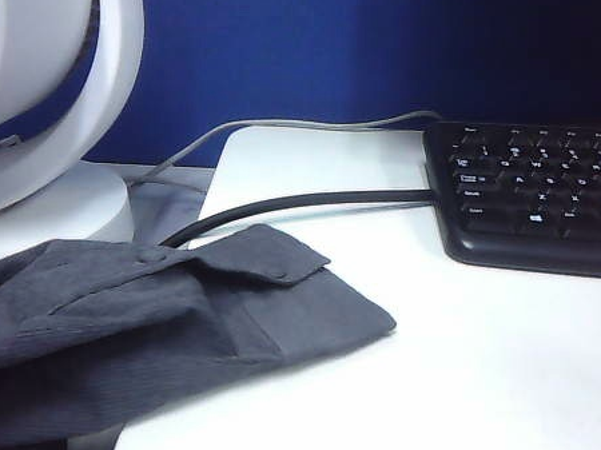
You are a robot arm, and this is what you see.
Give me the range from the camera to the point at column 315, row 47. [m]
Roughly 0.529m.
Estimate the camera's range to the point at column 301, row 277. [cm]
31.2cm from the camera.
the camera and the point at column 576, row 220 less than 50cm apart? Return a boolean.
True
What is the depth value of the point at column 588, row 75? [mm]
534mm or so.
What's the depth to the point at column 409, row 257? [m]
The depth is 0.347m.
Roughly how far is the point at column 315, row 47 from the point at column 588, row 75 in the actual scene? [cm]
Somewhere around 23.4cm.
